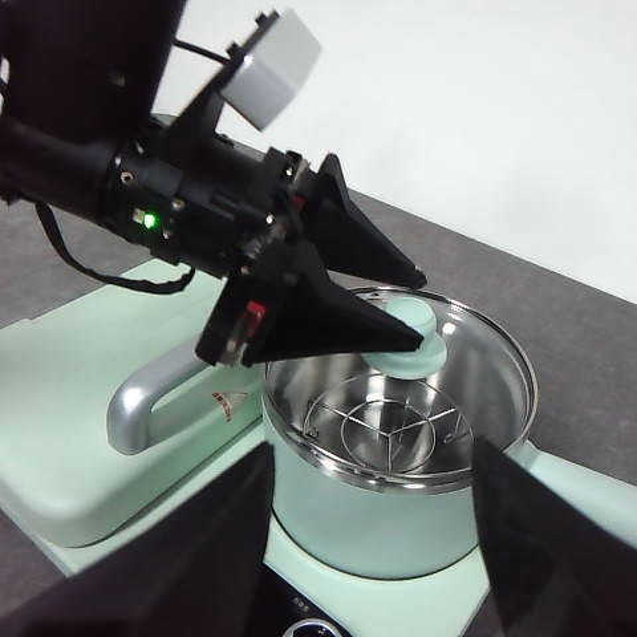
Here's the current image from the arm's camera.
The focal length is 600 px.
how far do I still have to push forward to be even with the lid at (380, 425)
Report lengths in metres. Return JSON. Answer: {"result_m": 0.228}
Sideways, where's the lid at (380, 425) compared to the fingertips, in metres? Return JSON. Count right as positive. Answer: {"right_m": 0.005}
